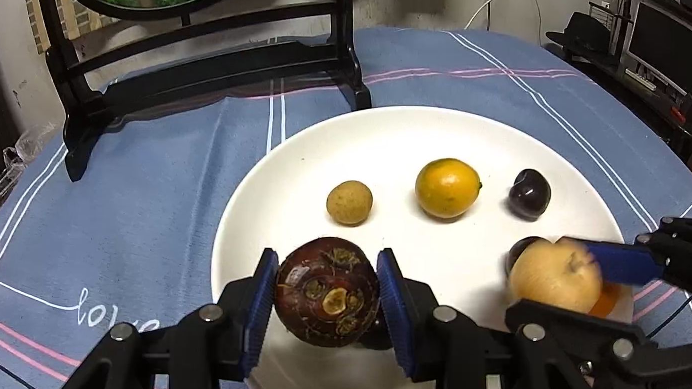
If someone said the dark brown fruit @ column 327, row 284 is farther from the camera than the pale yellow fruit @ column 350, row 201, would they be right or wrong?
[A] wrong [B] right
=> [A]
Rebuilding this photo as paper cutout layers, should the pale yellow fruit @ column 350, row 201 be placed behind the dark brown fruit @ column 327, row 284?
[A] yes [B] no
=> [A]
